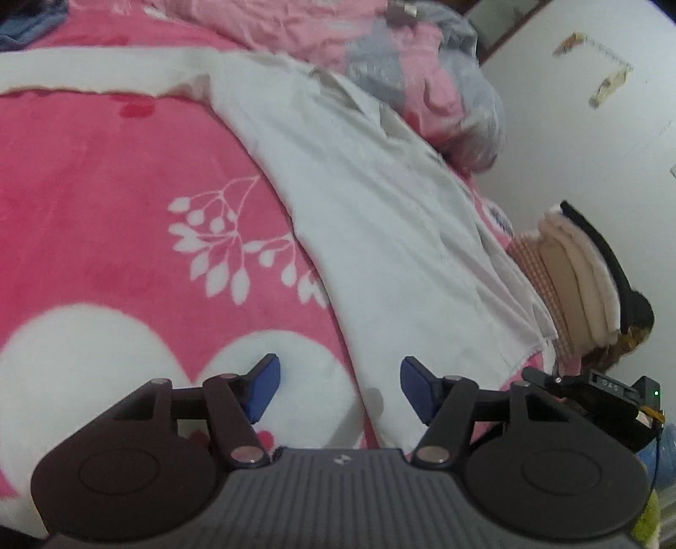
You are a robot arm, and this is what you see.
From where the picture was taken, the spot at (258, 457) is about 2.3 inches away.
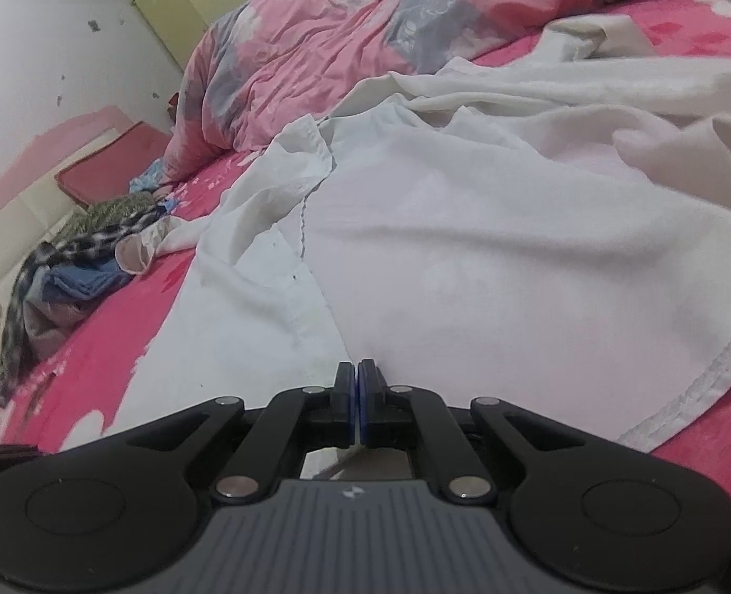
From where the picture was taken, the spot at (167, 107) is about 74.9 inches away.
